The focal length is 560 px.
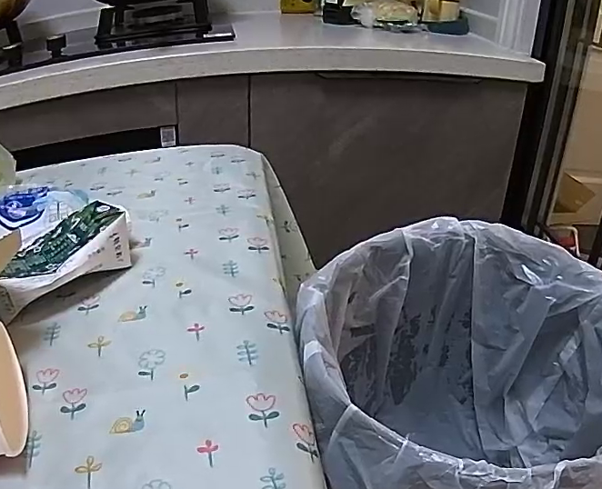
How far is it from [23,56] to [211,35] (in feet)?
1.277

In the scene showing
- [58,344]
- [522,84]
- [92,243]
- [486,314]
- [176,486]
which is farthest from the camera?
[522,84]

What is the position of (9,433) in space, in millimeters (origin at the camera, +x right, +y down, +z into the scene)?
(-151, 85, 248)

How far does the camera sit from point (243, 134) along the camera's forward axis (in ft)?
3.113

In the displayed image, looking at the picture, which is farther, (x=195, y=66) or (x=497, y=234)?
(x=195, y=66)

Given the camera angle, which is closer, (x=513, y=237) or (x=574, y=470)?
(x=574, y=470)

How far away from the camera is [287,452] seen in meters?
0.260

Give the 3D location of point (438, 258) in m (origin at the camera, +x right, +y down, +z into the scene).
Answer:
(0.109, 0.010, 0.444)

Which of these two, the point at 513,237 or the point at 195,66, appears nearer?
the point at 513,237

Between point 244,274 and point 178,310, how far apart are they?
2.32 inches

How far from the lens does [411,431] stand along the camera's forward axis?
54.6 centimetres

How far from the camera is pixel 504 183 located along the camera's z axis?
107.4 cm

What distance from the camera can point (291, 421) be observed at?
278mm

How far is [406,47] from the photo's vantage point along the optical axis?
933mm

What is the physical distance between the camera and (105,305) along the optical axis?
37.3cm

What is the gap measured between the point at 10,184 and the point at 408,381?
0.474m

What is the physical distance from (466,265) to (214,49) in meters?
0.614

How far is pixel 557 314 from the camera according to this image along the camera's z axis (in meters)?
0.412

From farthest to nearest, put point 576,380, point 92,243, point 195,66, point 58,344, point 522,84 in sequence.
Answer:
point 522,84 → point 195,66 → point 576,380 → point 92,243 → point 58,344

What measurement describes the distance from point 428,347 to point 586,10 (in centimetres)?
78.2

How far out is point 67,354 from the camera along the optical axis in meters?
0.329

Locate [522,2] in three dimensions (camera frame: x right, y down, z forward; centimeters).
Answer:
(39.5, -48.9, 96.2)

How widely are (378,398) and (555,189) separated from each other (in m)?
0.759
